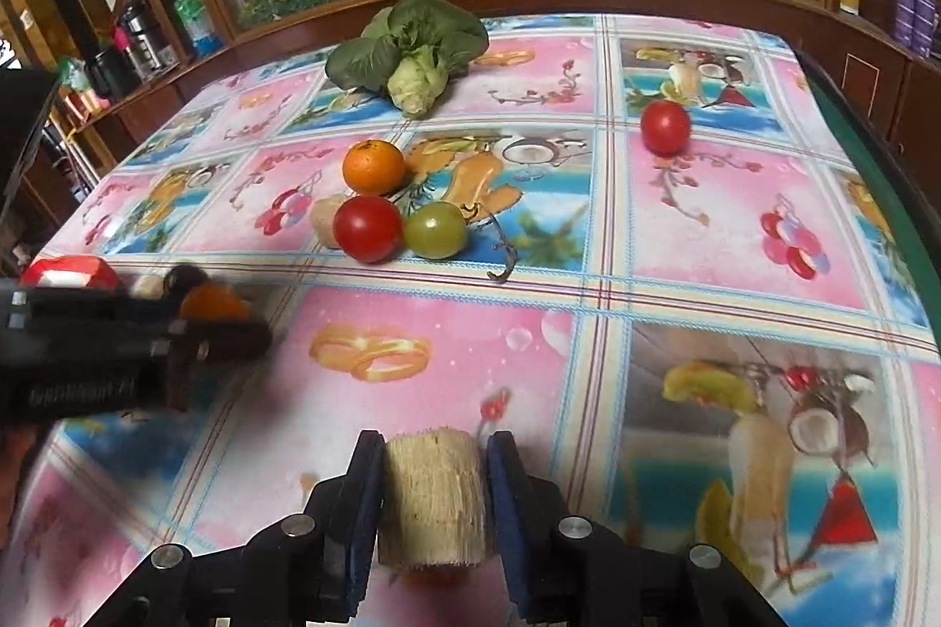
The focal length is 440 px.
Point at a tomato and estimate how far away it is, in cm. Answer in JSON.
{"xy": [369, 225], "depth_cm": 18.5}
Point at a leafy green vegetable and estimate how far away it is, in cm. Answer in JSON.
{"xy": [420, 41], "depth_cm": 27.8}
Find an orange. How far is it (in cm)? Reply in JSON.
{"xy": [372, 163], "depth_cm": 21.8}
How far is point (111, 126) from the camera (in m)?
1.530
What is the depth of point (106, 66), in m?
1.091
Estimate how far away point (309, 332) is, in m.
0.186
